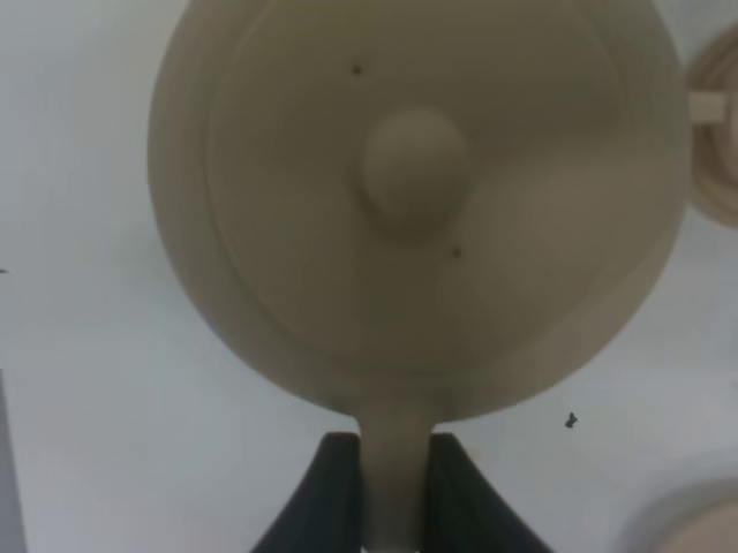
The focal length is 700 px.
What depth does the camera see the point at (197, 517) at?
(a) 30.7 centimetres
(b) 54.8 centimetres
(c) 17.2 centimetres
a
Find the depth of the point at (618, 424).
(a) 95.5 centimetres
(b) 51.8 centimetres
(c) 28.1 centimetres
c
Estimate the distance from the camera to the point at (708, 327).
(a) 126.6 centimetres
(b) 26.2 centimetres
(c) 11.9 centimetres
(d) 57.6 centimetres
b
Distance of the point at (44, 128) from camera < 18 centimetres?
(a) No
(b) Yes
a
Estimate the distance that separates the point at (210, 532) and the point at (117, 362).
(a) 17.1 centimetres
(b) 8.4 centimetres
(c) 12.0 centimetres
b
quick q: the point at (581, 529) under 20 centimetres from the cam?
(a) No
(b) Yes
a
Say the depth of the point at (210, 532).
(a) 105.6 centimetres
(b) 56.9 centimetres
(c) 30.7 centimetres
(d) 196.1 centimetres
c
